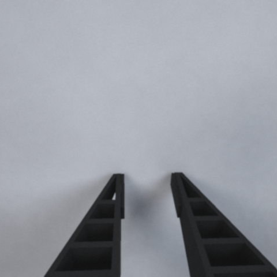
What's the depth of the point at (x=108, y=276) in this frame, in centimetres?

8.0 cm

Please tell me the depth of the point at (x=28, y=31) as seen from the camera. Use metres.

0.095 m

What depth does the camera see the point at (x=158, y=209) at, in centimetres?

14.8 cm

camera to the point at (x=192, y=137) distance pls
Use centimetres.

12.1 cm

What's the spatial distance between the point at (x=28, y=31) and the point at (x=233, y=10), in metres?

0.074 m

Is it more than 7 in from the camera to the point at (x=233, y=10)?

no

